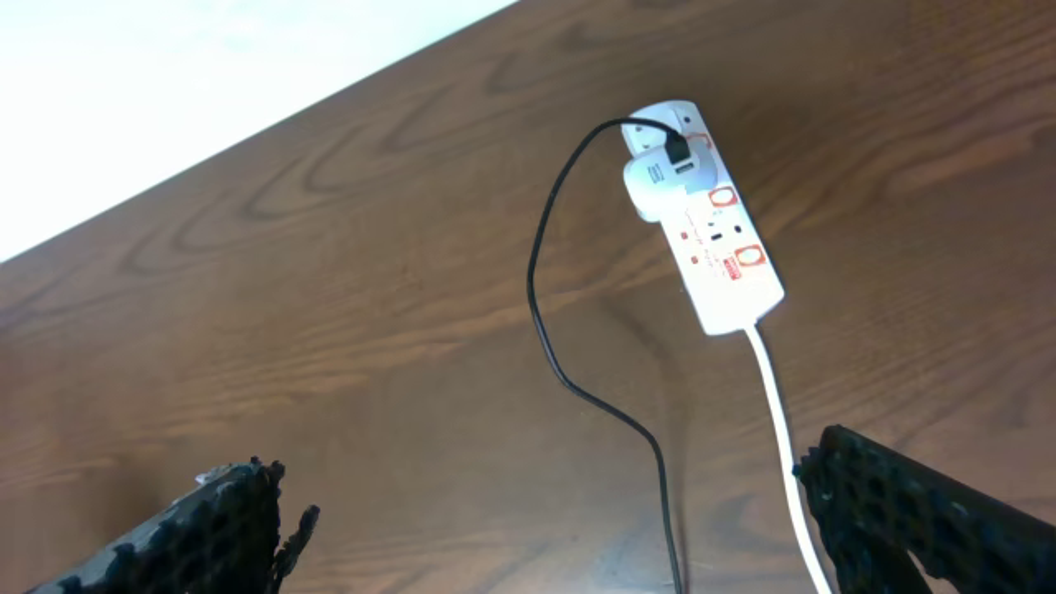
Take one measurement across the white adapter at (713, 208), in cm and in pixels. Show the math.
Real size ≈ 6.6 cm
Endpoints: (665, 232), (740, 195)
Size in the image = √((740 - 665)² + (232 - 195)²) = 84 px
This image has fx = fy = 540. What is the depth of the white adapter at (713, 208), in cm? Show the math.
Distance from the camera = focal length × real size / size in the image = 540 × 6.6 / 84 = 42.4 cm
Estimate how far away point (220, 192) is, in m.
0.664
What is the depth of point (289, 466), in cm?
52.9
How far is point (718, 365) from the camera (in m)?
0.422
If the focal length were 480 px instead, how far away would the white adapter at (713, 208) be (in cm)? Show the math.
Distance from the camera = focal length × real size / size in the image = 480 × 6.6 / 84 = 37.7 cm
